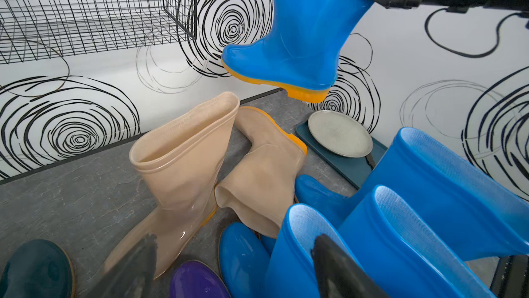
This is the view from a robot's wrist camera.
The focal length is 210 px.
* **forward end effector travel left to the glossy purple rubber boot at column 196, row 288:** 4.7 in
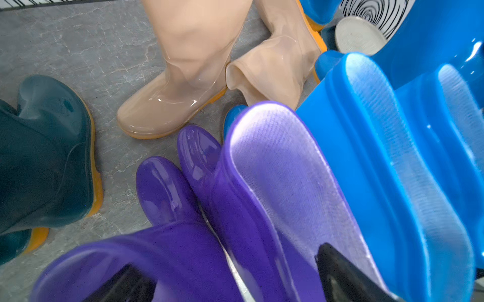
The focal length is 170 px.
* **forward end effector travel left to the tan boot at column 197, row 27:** 6.5 in
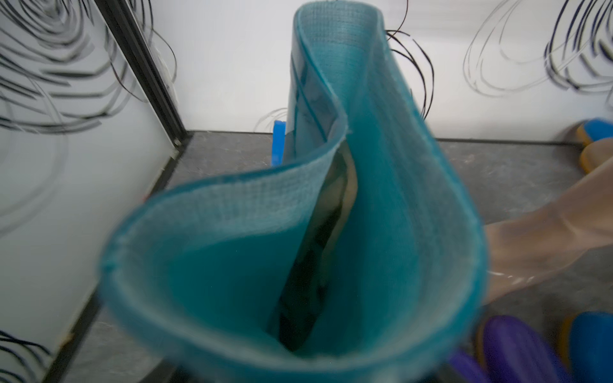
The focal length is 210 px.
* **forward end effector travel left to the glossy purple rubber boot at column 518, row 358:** 2.3 in
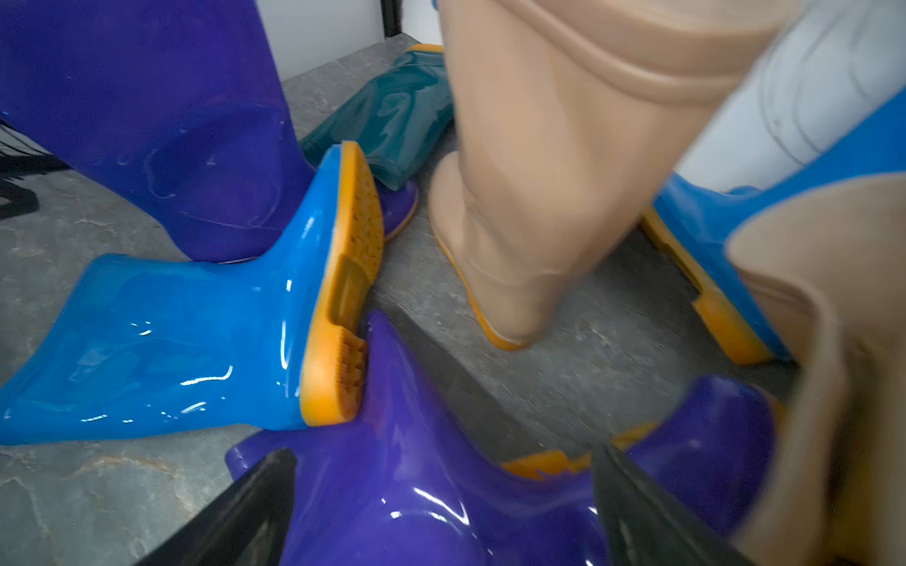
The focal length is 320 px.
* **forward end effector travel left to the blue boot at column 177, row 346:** 5.8 in
